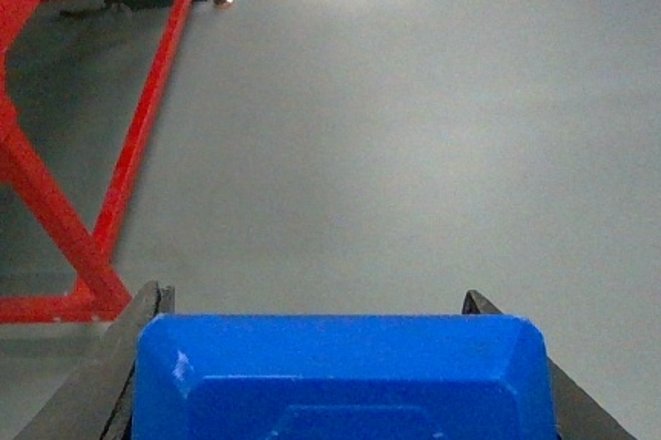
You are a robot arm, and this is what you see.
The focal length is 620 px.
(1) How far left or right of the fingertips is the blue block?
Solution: 0.005 m to the left
